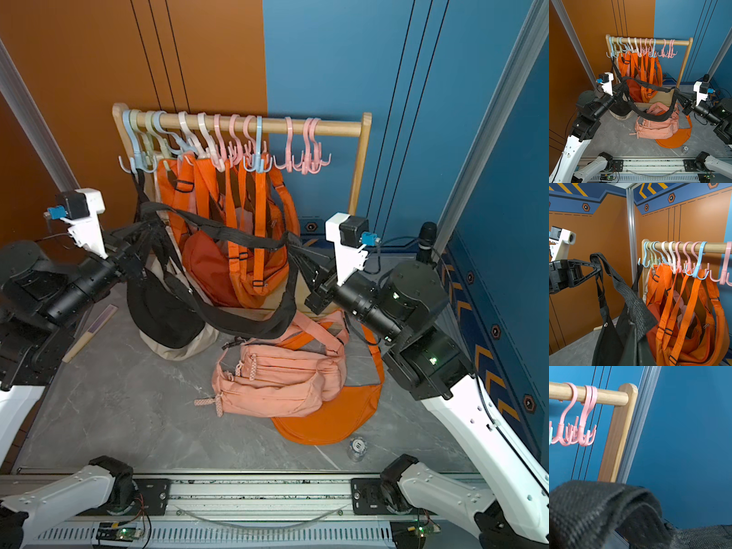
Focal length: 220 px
What's the depth to the spot at (x=711, y=507)? Use cm.

86.8

What's the depth to the spot at (x=592, y=449)? Use cm.

84.7

What's the depth to the spot at (x=657, y=429)? Use cm.

94.2

What's the depth to the spot at (x=665, y=498)? Use cm.

95.0

